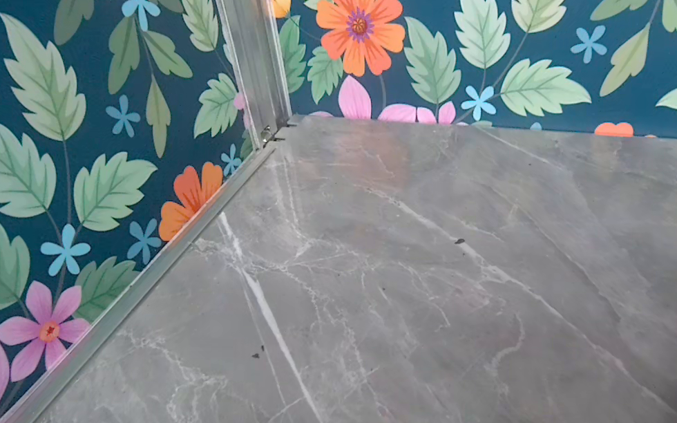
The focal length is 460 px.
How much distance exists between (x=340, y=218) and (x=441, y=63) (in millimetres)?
198

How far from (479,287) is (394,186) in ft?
0.390

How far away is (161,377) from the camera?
0.793 ft

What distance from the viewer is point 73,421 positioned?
0.750 ft

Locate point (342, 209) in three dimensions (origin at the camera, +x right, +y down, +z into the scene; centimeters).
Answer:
(0.4, 0.0, 33.9)

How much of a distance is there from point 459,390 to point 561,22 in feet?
1.039

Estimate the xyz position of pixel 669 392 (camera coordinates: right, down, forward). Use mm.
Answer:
(150, 76, 190)

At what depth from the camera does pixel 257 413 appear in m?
0.216

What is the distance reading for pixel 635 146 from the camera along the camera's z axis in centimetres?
35.5

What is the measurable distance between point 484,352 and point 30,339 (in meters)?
0.285

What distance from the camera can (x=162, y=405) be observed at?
0.227 meters

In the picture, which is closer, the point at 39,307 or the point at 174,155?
the point at 39,307

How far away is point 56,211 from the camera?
32.7 cm

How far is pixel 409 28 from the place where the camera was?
43.5 cm

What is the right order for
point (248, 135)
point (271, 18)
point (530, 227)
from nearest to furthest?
point (530, 227) < point (271, 18) < point (248, 135)

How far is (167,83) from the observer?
41.1 centimetres

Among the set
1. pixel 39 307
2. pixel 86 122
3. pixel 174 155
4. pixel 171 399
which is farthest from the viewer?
pixel 174 155

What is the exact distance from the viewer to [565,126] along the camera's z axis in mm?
423

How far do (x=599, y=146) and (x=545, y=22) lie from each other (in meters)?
0.110

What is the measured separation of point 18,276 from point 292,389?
0.646 feet

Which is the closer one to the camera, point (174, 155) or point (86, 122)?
point (86, 122)

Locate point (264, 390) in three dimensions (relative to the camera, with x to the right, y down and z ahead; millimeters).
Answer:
(-35, 82, 224)

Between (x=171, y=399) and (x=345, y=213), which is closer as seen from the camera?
(x=171, y=399)
